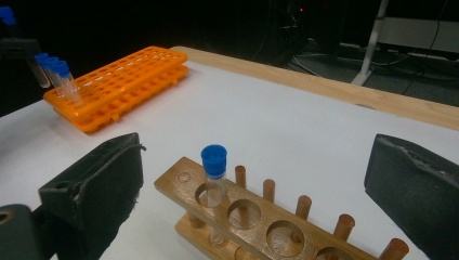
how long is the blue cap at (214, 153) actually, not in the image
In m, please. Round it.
0.02 meters.
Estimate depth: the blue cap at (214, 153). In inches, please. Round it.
6 inches.
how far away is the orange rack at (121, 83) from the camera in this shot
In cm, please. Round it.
40 centimeters.
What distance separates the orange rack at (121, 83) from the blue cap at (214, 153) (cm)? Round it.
32 centimeters.
